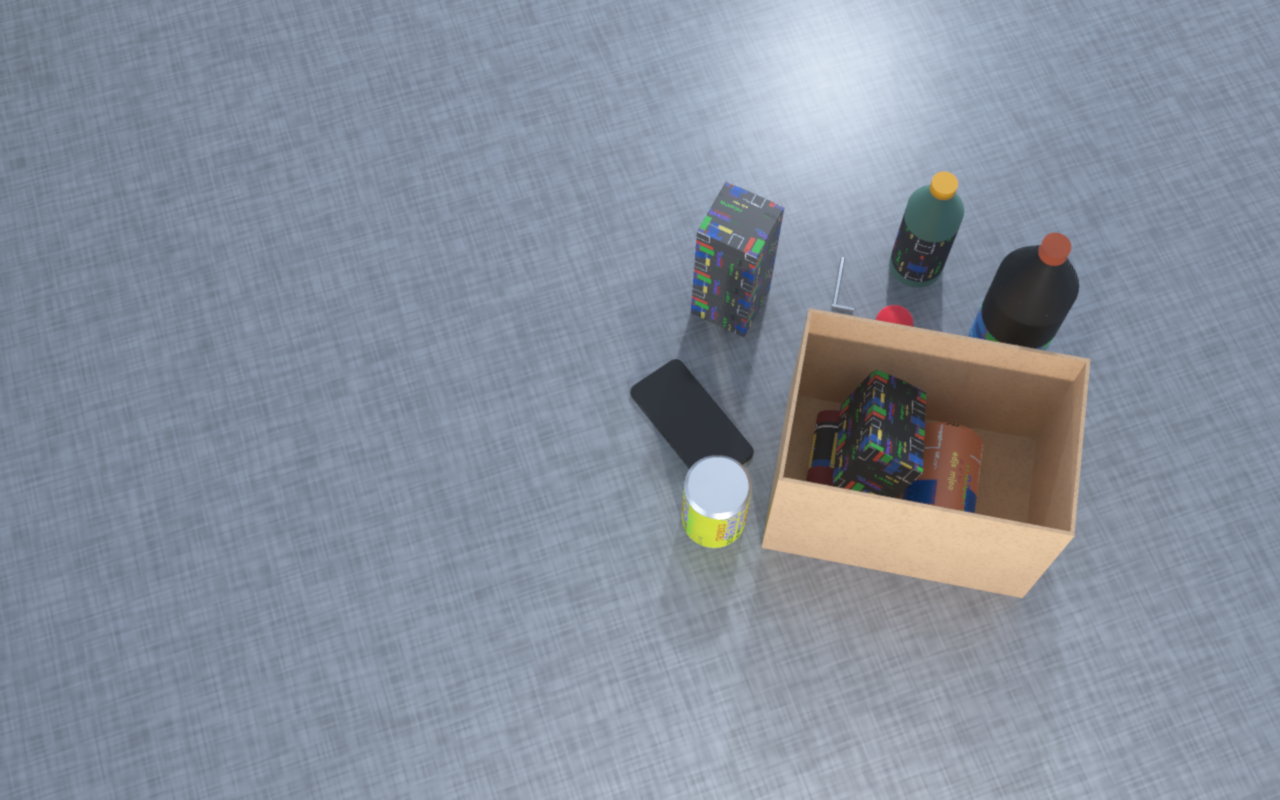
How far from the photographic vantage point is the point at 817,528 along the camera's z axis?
64.94 inches

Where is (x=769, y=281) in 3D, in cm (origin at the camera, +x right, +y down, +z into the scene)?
(15.7, -14.4, 184.1)

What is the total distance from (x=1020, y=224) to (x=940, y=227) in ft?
0.696

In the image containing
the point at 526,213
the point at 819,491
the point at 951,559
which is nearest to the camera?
the point at 819,491

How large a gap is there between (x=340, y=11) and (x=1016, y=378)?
102.9 cm

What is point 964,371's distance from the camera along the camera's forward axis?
65.93 inches

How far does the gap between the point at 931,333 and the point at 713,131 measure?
50.3 cm

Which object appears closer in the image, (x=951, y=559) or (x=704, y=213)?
(x=951, y=559)

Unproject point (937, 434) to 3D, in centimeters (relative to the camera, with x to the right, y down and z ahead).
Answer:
(33.5, 3.9, 171.3)

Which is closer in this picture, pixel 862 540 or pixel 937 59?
pixel 862 540

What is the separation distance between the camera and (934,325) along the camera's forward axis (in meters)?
1.860

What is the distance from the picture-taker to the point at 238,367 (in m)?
1.833

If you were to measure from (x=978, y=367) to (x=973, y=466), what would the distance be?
12.0 cm

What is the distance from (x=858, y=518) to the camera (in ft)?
5.239

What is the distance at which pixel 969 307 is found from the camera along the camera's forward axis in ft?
6.135

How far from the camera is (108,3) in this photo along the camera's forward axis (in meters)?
2.048

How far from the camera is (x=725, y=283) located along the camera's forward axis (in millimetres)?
1754
